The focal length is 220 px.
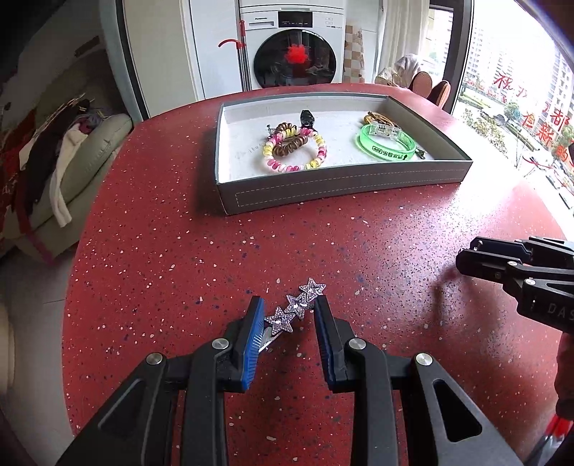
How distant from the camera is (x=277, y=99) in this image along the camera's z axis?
28.6cm

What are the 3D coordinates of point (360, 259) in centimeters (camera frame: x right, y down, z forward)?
(5.2, 1.1, 15.8)

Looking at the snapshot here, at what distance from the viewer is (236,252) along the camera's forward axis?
0.540 ft

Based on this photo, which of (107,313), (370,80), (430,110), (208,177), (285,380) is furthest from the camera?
(370,80)

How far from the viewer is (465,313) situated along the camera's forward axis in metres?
0.126

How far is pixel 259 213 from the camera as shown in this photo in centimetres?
18.6

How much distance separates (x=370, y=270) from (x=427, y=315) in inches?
2.17

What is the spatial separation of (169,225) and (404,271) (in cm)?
20.5

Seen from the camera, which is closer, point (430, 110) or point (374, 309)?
point (374, 309)

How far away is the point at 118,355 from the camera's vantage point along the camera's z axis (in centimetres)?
11.6

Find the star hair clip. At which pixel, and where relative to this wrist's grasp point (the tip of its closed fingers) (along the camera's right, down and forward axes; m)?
[296,308], offset (0.005, 0.005, 0.005)

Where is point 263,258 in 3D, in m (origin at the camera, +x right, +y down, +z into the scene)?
(-0.019, 0.010, 0.161)

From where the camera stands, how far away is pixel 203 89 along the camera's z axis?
100.7 centimetres

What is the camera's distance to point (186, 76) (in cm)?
69.5

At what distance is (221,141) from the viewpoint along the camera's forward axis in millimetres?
214

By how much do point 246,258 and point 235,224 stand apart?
36mm

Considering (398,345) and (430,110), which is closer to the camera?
(398,345)

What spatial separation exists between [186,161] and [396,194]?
9.86 inches
